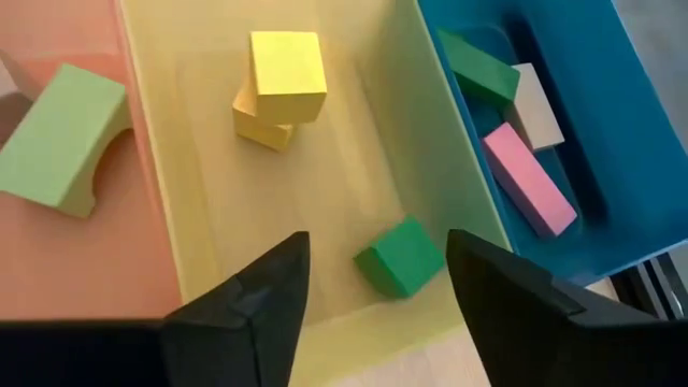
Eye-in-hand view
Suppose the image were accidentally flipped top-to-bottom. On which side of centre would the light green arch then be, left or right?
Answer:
left
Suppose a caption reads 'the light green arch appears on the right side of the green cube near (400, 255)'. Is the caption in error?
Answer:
yes
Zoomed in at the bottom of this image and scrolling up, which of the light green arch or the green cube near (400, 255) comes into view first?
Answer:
the green cube
